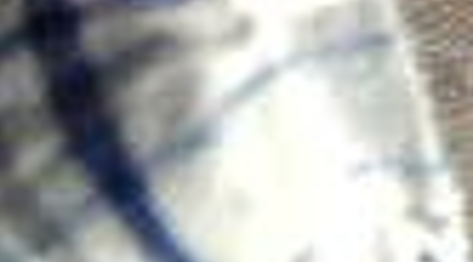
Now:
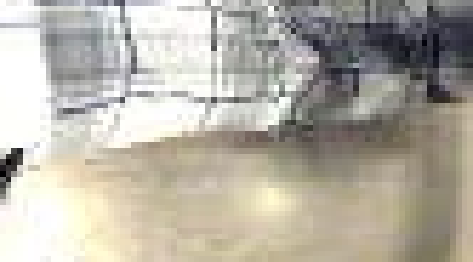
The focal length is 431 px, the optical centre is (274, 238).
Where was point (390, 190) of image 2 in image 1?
out of view
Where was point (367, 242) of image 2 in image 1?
out of view
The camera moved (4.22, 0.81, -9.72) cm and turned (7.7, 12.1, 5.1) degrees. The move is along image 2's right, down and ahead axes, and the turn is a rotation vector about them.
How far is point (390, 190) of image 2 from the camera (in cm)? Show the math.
Same point in image 1: out of view, so can't triangulate
Depth by eye ≈ 30.1 cm
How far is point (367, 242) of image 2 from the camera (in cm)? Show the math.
Same point in image 1: out of view, so can't triangulate
Depth by eye ≈ 29.0 cm
